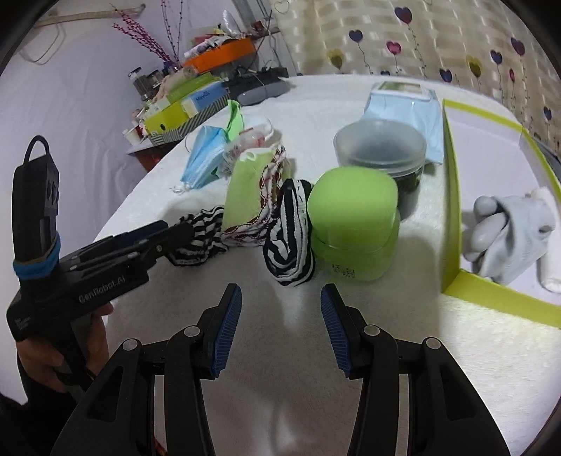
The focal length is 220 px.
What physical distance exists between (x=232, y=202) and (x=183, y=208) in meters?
0.12

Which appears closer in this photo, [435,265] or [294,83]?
[435,265]

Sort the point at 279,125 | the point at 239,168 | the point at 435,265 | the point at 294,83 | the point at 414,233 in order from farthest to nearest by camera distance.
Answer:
the point at 294,83, the point at 279,125, the point at 239,168, the point at 414,233, the point at 435,265

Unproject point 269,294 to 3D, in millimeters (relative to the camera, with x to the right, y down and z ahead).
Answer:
(-7, 43, 152)

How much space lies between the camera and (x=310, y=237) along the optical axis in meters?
0.12

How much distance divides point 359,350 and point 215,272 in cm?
14.0

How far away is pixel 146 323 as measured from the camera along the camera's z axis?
6.58 inches

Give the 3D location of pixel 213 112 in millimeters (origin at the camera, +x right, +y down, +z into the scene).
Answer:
(-201, -371, 560)

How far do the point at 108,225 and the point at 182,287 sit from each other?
307 mm

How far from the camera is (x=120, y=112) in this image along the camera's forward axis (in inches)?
30.41

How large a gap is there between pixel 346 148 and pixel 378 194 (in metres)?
0.05

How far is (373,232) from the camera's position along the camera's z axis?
0.302ft

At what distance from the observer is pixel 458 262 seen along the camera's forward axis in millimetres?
87

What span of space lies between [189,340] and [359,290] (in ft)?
0.35

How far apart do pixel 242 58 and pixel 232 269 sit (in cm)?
88.8

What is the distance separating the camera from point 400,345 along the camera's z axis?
0.07m

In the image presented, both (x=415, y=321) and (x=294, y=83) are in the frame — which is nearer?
(x=415, y=321)

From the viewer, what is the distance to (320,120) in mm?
294

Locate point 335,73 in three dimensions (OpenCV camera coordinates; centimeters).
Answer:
(18.4, -52.5, 54.0)

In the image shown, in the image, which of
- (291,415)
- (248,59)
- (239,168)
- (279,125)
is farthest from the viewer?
(248,59)

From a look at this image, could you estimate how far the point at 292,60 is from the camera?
1.699ft

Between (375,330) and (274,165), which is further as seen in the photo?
(274,165)

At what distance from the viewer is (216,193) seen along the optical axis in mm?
252
